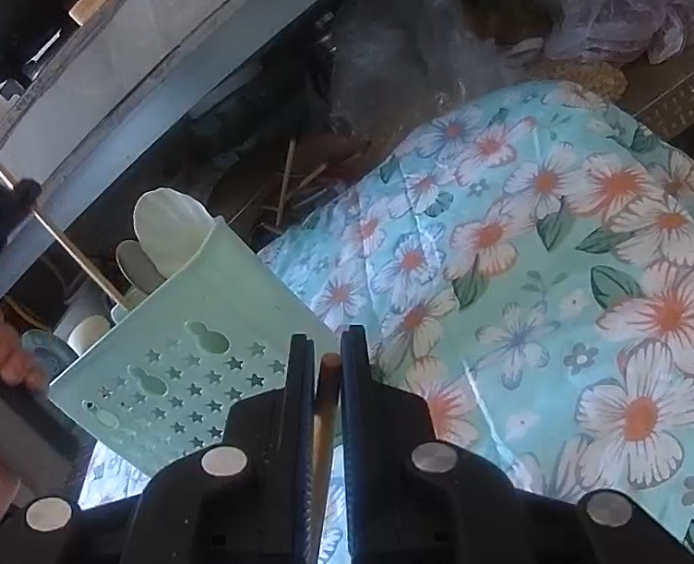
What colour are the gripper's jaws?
Black
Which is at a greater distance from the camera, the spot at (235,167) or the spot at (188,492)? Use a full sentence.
Comparing the spot at (188,492) and the spot at (235,167), the more distant object is the spot at (235,167).
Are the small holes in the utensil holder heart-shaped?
No, the small holes are star-shaped.
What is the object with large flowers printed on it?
It is a floral cloth with a light blue-green background.
